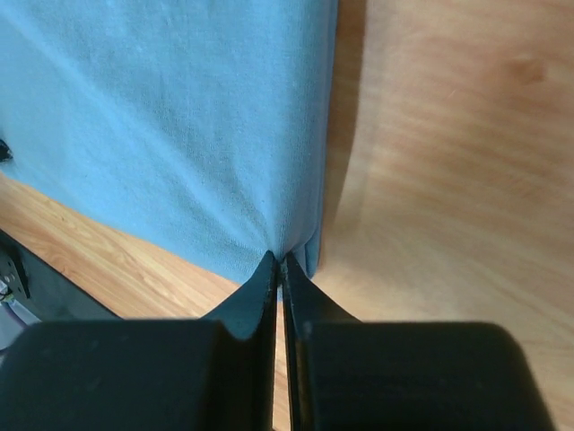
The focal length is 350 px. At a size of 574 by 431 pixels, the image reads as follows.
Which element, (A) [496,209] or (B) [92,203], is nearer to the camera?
(A) [496,209]

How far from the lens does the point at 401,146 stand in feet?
0.384

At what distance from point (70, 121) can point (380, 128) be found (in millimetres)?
187

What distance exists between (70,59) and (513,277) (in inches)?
8.86

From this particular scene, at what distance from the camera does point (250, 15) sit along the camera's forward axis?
11.9 centimetres

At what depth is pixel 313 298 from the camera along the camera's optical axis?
0.308ft

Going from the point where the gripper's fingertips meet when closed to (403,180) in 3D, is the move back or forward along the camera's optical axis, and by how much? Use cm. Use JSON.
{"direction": "back", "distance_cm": 2.8}

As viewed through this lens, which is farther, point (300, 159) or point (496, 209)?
point (300, 159)

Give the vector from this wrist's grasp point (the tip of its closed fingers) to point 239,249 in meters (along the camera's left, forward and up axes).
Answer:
(0.021, 0.025, 0.003)

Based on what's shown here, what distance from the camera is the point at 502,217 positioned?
0.110 m

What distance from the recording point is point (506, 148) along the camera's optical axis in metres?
0.101

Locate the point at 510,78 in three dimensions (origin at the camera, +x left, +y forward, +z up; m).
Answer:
(-0.062, 0.094, 0.037)

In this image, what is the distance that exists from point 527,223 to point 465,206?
0.059ft

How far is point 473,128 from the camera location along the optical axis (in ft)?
0.339

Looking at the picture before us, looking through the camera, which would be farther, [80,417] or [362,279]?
[362,279]

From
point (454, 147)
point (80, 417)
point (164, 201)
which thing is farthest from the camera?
point (164, 201)

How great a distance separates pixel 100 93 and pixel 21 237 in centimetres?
25.1

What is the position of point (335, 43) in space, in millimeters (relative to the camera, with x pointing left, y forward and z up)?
(-17, 113, 56)

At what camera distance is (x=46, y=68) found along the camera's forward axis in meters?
0.197

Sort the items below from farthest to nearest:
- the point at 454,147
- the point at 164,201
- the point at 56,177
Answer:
the point at 56,177 → the point at 164,201 → the point at 454,147

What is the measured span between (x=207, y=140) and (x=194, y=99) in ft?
0.060

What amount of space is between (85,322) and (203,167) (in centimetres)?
13.3

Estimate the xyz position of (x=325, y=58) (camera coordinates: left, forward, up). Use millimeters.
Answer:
(-14, 114, 51)

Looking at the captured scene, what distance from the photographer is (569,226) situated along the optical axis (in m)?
0.102

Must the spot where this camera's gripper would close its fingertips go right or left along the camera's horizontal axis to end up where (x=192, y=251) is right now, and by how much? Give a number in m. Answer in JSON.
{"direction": "left", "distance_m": 0.050}

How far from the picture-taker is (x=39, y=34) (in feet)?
0.607

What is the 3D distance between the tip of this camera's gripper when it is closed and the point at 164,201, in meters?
0.080
